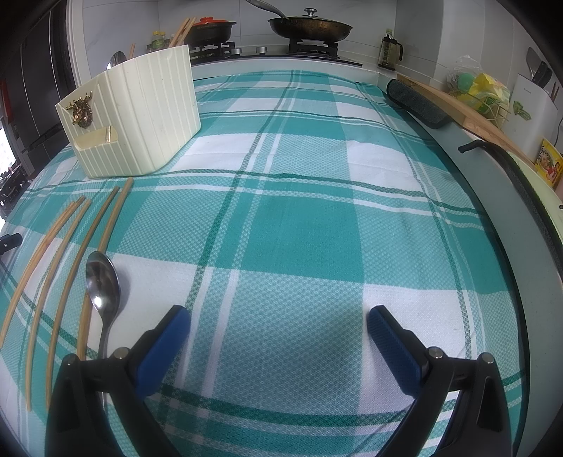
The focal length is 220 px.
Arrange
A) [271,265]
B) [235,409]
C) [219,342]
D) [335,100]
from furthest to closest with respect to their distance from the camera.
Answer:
[335,100] → [271,265] → [219,342] → [235,409]

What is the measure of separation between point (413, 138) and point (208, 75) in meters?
0.588

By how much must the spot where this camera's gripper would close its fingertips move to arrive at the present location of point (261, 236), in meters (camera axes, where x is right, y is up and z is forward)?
(-0.012, 0.041, 0.013)

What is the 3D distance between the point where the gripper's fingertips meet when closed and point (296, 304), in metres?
0.018

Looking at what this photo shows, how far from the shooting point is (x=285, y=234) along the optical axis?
0.142m

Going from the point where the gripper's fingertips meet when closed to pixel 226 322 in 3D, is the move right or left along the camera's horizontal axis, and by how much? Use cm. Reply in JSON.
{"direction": "left", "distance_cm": 2.9}

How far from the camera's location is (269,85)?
398 millimetres

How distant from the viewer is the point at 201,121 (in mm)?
270

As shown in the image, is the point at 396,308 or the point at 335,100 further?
the point at 335,100

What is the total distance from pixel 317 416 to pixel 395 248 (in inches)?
4.57

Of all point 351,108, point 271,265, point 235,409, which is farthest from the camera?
point 351,108

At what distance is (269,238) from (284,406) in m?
0.100

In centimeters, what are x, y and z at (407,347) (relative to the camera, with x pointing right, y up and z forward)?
(5.0, -4.0, 6.5)

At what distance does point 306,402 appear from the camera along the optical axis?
82 mm

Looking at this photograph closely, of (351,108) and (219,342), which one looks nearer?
(219,342)

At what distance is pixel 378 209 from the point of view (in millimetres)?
157

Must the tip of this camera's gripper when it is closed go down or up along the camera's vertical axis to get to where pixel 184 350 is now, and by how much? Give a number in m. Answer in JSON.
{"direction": "down", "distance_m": 0.021}

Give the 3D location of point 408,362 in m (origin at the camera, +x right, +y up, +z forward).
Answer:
(0.048, -0.044, 0.060)

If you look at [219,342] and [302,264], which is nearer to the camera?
[219,342]

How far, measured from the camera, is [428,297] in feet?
0.366

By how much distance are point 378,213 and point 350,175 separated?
0.050 metres

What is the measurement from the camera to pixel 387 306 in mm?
111

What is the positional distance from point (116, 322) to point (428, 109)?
446 millimetres

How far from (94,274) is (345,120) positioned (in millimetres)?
332

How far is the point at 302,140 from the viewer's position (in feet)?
0.723

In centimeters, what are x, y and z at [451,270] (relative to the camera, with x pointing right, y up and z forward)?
(13.0, -2.0, 12.2)

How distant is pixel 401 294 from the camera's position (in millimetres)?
115
